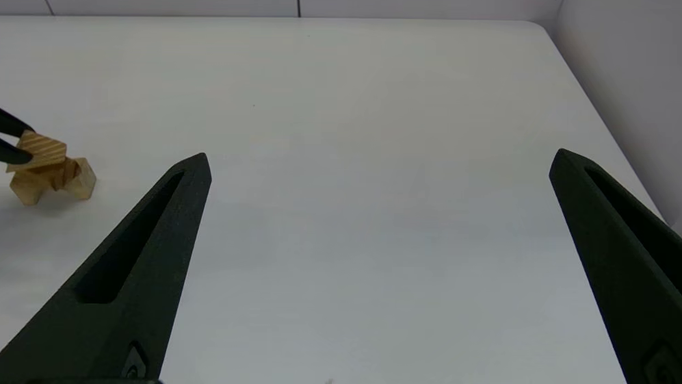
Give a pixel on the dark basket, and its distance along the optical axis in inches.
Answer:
Dark basket not found
camera to the surface at (x=672, y=300) distance pls
(Unit: inches) A rough figure will do. Digits only.
Answer:
3
What's the distance from my viewpoint to the white table at pixel (x=338, y=139)? (Unit: inches) A rough figure will do. Digits only.
Answer:
19
